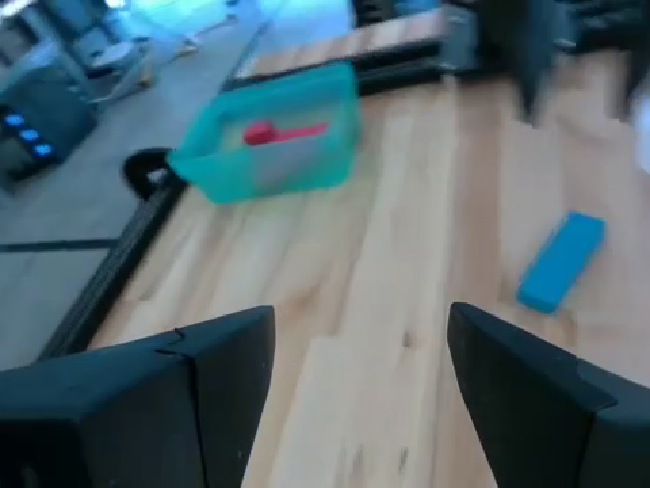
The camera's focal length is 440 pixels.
Best lateral move for the gripper to clear the teal bin at (239, 171): right.
camera-frame move from the teal bin at (239, 171) to the blue block at (573, 244): 24.9 centimeters right, 7.6 centimeters down and 16.6 centimeters back
